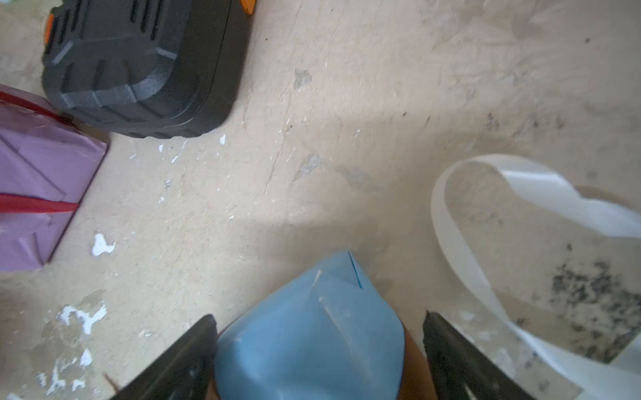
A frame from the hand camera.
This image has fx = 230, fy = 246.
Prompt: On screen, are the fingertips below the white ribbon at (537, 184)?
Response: yes

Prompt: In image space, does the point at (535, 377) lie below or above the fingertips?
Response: below

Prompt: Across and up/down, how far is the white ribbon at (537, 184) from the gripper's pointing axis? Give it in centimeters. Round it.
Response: right: 13 / up: 4

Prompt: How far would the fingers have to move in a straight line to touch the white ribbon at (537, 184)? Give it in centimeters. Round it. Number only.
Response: 15

